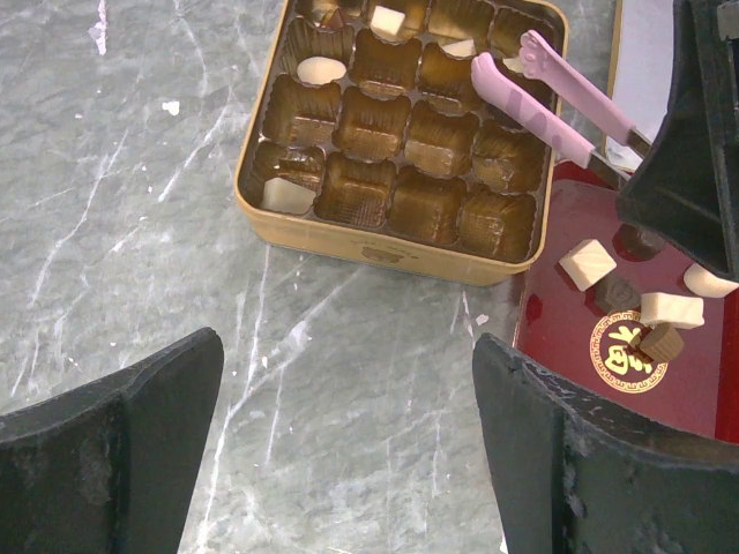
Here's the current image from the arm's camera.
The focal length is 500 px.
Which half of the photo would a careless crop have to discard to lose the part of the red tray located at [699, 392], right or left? Right
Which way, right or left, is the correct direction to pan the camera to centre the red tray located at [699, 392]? Right
